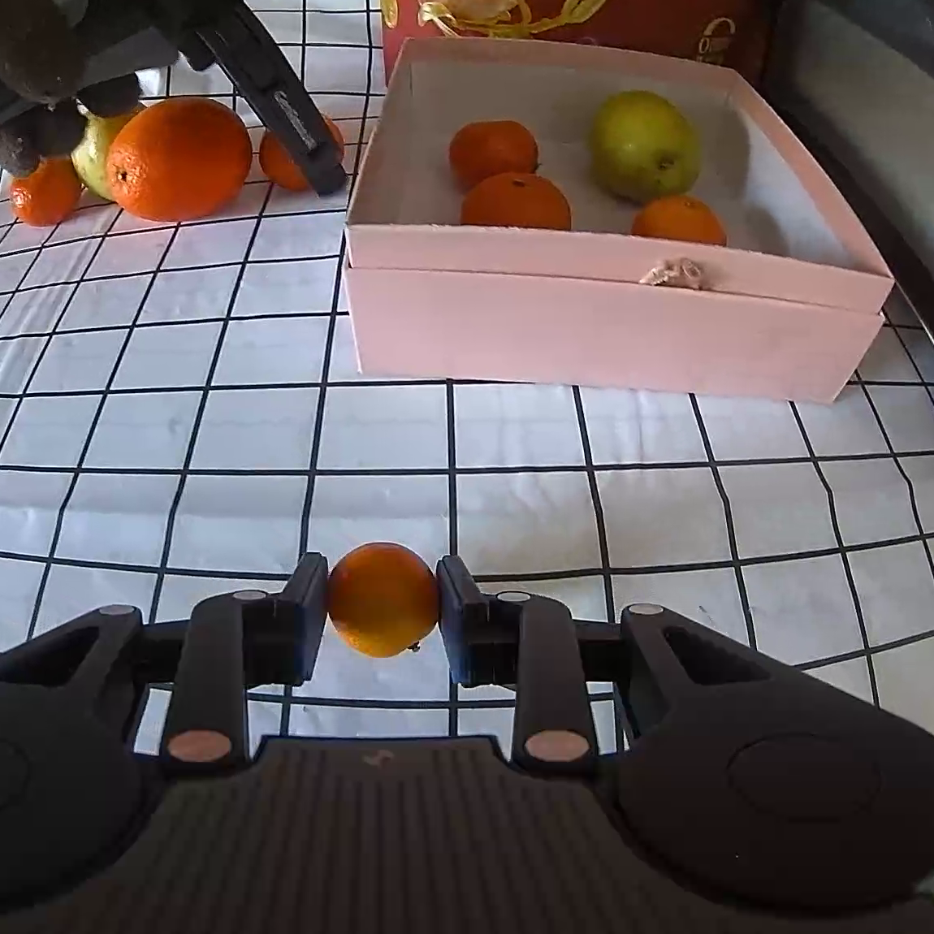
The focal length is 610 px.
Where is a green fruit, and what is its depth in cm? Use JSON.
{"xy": [97, 153], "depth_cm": 29.3}
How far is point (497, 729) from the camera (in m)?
0.15
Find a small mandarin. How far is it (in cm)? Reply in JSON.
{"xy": [382, 594], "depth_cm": 12.4}
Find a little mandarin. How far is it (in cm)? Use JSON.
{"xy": [46, 191], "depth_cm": 30.2}
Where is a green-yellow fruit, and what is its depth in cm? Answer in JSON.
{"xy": [644, 147], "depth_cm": 24.7}
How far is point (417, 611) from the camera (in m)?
0.12
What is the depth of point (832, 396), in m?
0.20
